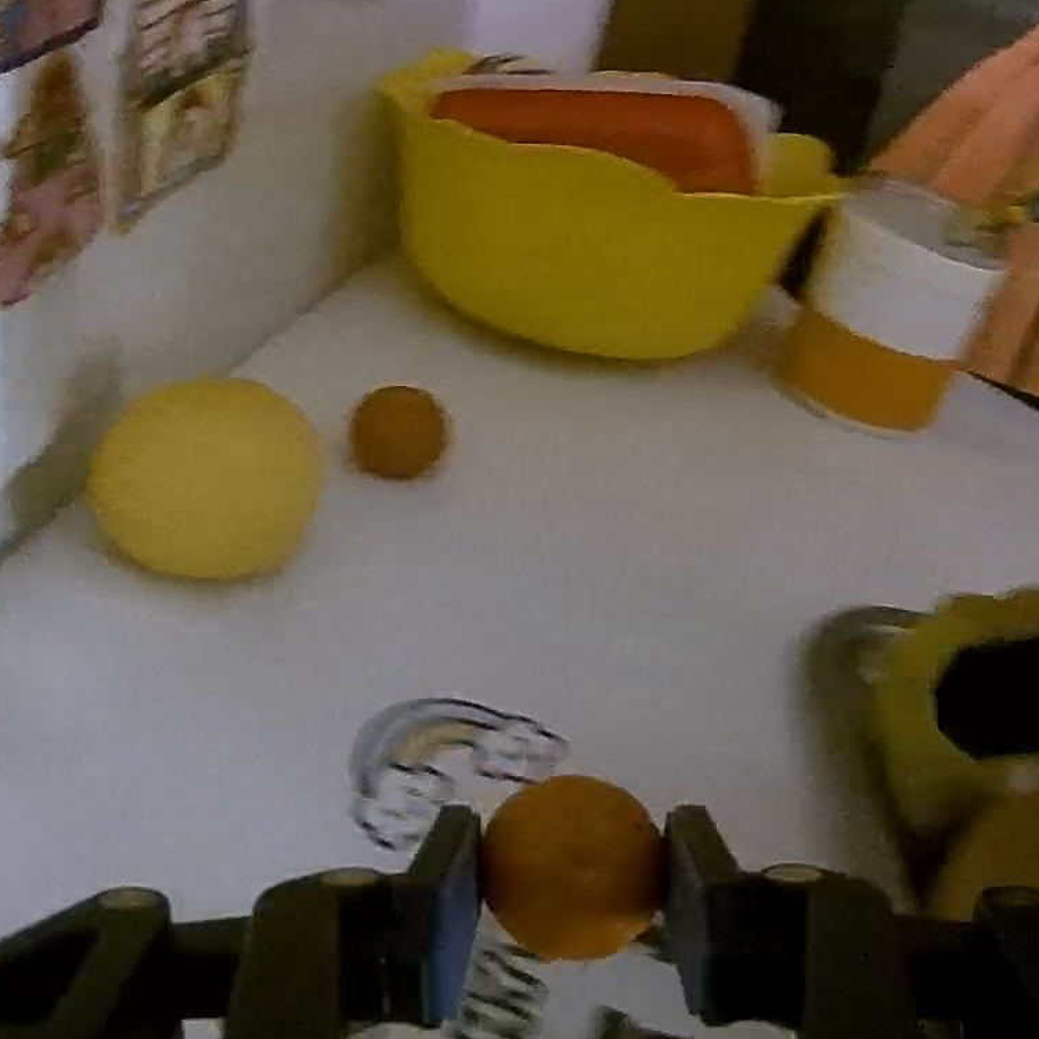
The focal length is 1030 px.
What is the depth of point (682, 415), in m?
0.425
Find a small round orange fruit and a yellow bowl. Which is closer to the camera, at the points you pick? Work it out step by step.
Small round orange fruit: at (573, 870), depth ~ 14.3 cm
Yellow bowl: at (558, 246), depth ~ 38.0 cm
Comparison: 14.3 < 38.0
Closer to the camera: small round orange fruit
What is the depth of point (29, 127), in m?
0.191
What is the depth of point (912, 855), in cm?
24.1
